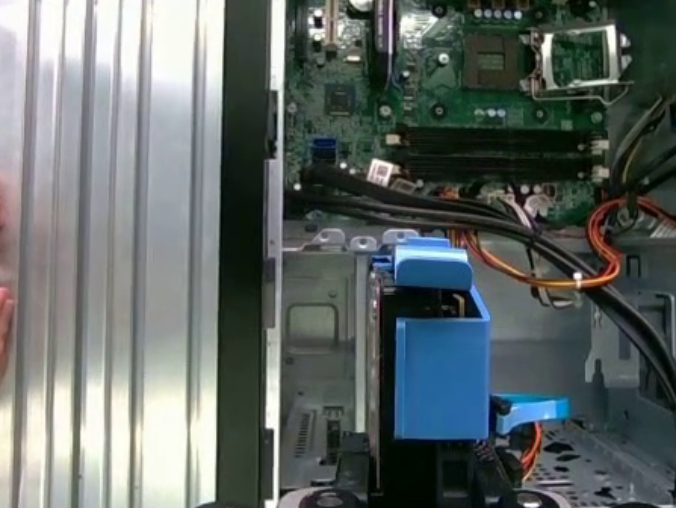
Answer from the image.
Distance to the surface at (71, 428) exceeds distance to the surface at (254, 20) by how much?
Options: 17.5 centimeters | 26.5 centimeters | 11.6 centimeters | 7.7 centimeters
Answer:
17.5 centimeters
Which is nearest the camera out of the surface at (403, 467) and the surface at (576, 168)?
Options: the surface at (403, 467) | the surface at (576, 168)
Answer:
the surface at (403, 467)
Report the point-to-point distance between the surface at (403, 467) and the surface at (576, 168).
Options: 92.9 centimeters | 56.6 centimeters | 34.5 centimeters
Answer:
34.5 centimeters
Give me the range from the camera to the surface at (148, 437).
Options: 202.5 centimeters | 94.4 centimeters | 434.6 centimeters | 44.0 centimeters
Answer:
44.0 centimeters
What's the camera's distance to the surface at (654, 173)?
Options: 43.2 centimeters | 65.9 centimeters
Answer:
43.2 centimeters
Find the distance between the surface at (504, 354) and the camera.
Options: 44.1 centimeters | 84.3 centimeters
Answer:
44.1 centimeters
